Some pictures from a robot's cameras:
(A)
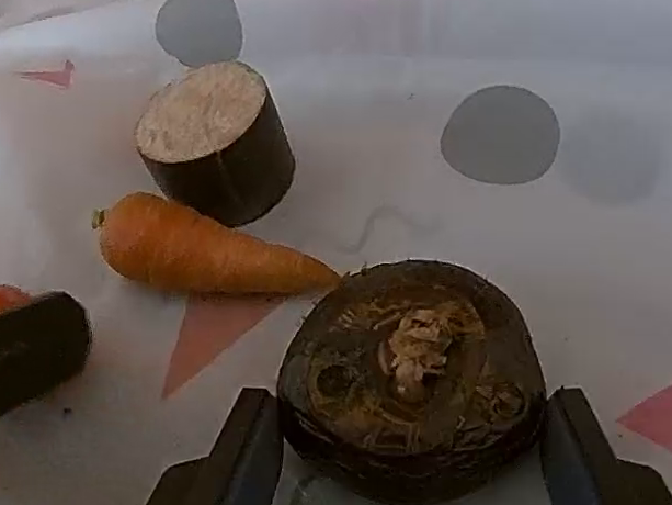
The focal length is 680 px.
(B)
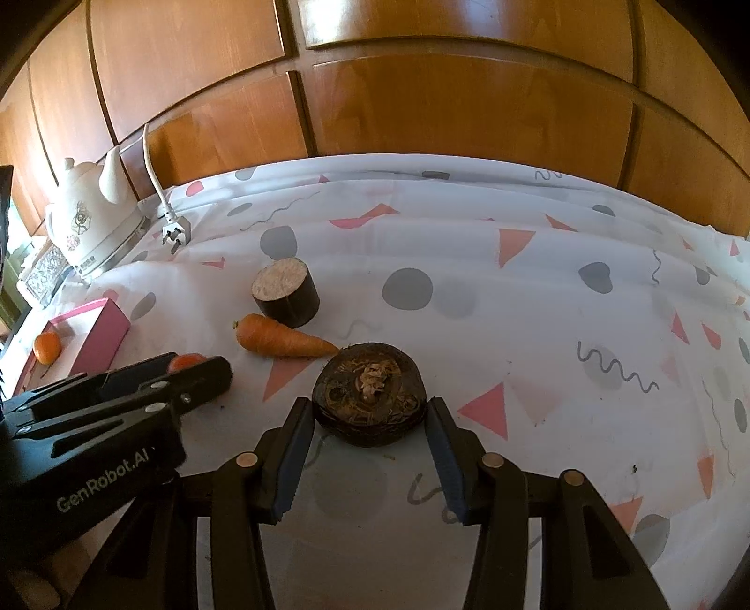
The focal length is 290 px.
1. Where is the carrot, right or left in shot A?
left
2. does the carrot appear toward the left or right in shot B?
left
